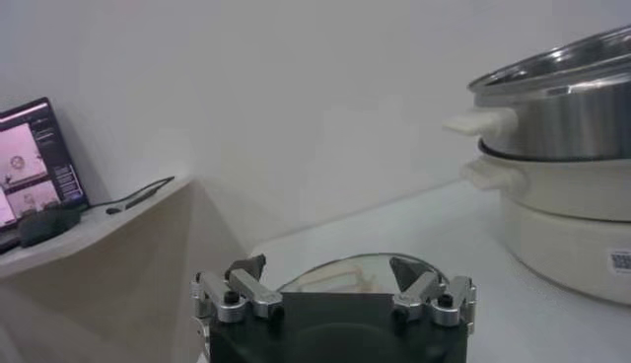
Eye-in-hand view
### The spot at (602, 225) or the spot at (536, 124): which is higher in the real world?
spot at (536, 124)

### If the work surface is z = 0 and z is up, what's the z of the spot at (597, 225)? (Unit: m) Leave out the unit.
0.091

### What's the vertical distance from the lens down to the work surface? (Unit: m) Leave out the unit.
0.270

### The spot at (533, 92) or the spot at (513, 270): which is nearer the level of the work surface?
spot at (513, 270)

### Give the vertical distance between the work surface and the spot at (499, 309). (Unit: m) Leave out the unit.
0.000

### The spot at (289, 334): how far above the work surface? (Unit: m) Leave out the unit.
0.197

